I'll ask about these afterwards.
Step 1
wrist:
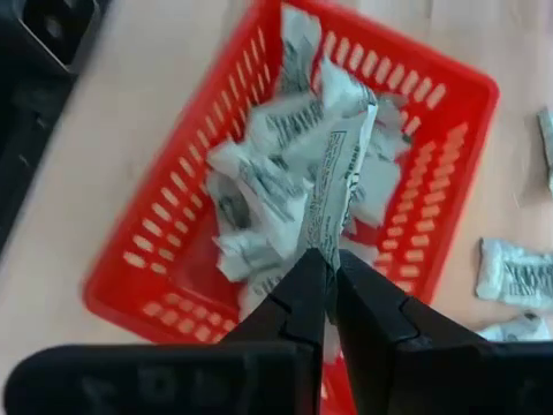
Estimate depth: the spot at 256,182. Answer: 16.4 centimeters.
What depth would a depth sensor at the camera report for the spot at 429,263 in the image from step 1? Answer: 13.9 centimeters.
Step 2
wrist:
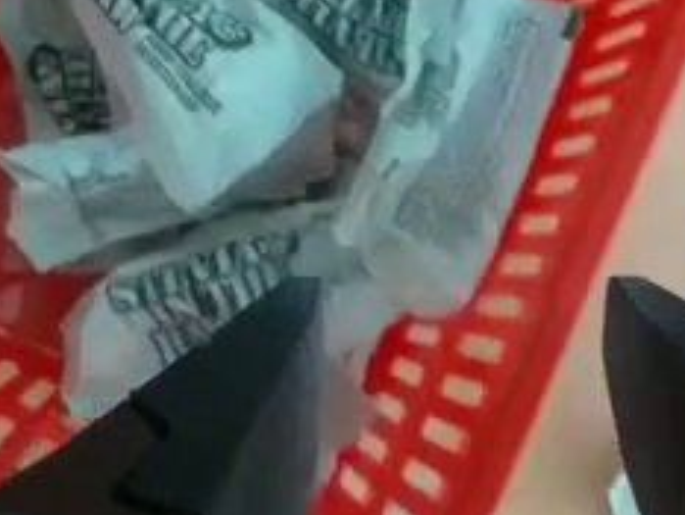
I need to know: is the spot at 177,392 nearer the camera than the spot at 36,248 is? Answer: Yes.
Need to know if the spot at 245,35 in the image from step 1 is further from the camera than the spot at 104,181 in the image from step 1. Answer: No.
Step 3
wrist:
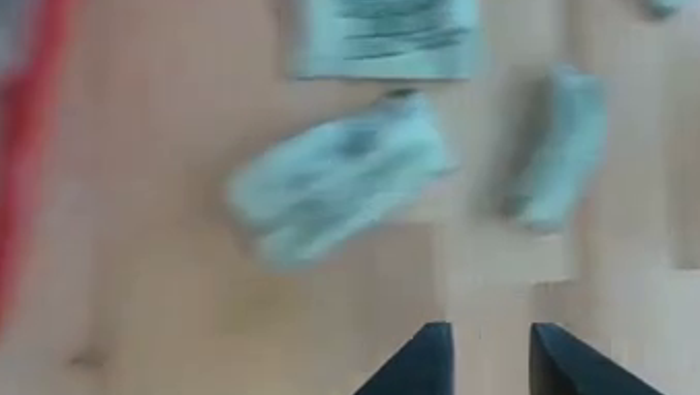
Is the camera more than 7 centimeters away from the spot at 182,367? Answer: Yes.
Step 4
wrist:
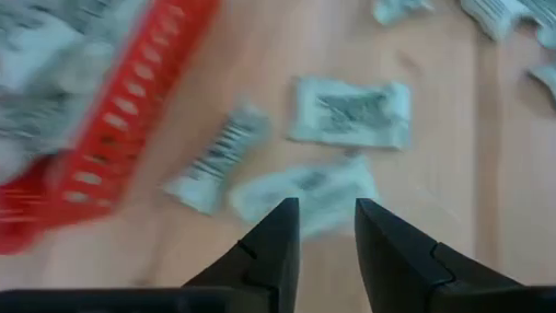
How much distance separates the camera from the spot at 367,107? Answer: 16.1 centimeters.
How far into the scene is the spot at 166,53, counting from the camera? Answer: 14.5 centimeters.
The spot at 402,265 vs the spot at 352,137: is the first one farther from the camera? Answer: No.
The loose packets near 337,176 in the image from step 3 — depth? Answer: 17.4 centimeters.
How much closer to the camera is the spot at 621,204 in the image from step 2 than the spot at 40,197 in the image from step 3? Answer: 3.1 centimeters.
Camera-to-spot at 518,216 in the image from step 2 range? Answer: 15.5 centimeters.
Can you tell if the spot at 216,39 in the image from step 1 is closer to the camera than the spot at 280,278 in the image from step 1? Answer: No.
